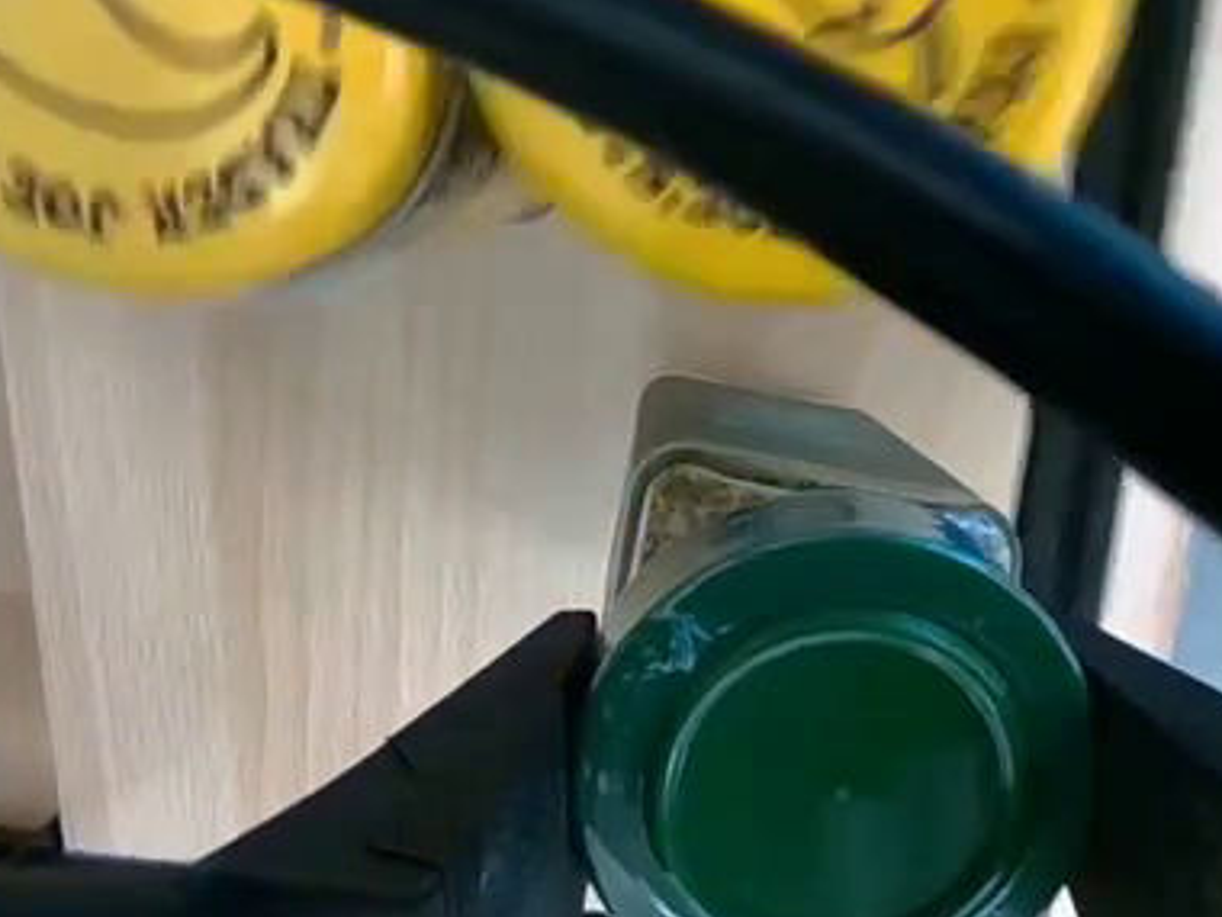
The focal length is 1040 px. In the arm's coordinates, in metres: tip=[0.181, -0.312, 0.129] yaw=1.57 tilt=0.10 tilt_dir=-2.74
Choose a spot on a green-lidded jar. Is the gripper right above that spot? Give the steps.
Green-lidded jar: at (831, 767)
Spot straight below the gripper: (819, 658)
Offset right in the picture ≈ -0.001 m
Offset up in the picture ≈ 0.001 m
Picture right, in the arm's axes = (cos(yaw), sin(yaw)) = (cos(1.57), sin(1.57)) = (0.001, 1.000)
Picture up, in the arm's axes = (-sin(yaw), cos(yaw)) = (-1.000, 0.001)
Move = offset right × picture right + offset up × picture up = -0.001 × (0.001, 1.000) + 0.001 × (-1.000, 0.001) = (-0.001, -0.001) m
Goal = tip + move = (0.181, -0.312) + (-0.001, -0.001) = (0.180, -0.313) m
Length of the move = √((-0.001)² + (-0.001)²) = 0.001 m
Lined up (within 0.02 m)? 0.001 < 0.02, so yes
